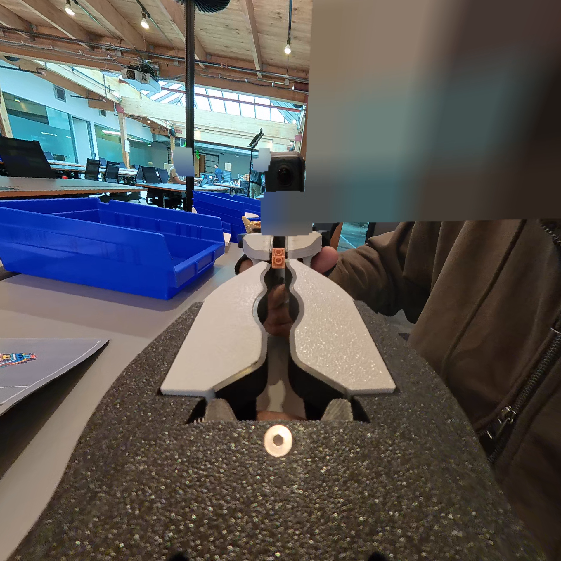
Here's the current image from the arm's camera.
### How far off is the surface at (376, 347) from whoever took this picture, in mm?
approximately 75 millimetres

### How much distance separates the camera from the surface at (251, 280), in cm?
approximately 10.8 centimetres

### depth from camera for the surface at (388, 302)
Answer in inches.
approximately 15.9 inches

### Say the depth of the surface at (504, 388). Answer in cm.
approximately 20.6 centimetres

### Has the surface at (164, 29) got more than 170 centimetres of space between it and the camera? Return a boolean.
true

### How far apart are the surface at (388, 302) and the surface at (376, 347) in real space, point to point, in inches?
approximately 14.3 inches

